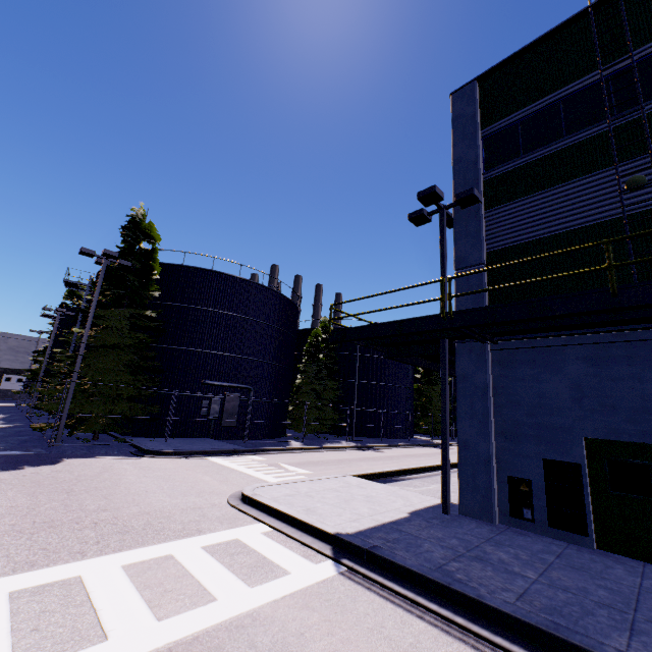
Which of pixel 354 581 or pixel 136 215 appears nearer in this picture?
pixel 354 581

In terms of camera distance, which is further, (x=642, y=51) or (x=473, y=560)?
(x=642, y=51)

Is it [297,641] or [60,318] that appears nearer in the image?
[297,641]

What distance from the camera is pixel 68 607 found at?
14.4ft

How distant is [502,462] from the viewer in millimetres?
8922

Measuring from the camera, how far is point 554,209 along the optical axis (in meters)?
9.45

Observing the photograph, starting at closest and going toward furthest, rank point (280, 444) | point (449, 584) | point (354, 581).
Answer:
point (449, 584) → point (354, 581) → point (280, 444)

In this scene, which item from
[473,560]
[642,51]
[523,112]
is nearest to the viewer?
[473,560]

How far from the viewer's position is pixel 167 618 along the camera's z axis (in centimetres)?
432

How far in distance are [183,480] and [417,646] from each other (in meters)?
9.77

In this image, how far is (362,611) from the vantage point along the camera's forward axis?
4812 millimetres

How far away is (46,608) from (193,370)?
1941 centimetres

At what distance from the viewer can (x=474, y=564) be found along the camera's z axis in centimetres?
605

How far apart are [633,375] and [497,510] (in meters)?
4.71

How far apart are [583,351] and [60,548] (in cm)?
1207

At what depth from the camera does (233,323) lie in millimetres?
24828

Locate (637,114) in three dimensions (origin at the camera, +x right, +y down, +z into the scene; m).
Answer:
(8.17, -5.55, 8.55)

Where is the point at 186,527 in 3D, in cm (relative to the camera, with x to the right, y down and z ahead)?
(-317, 458, 743)

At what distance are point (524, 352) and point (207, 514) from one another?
376 inches

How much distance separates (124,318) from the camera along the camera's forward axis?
63.7 feet

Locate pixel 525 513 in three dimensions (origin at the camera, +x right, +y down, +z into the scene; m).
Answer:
(5.05, 4.77, 8.27)

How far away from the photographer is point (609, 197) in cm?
857

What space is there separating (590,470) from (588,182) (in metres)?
7.54
